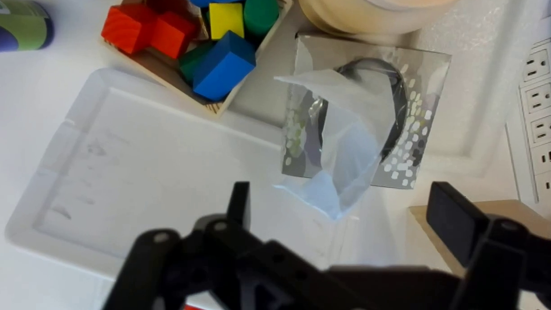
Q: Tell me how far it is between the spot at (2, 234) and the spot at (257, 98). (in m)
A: 0.406
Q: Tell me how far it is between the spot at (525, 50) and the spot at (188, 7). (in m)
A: 0.362
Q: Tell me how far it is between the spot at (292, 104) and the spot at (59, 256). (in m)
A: 0.252
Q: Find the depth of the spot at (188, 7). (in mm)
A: 337
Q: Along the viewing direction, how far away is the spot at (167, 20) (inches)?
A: 12.2
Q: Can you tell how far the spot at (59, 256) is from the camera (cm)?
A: 30.1
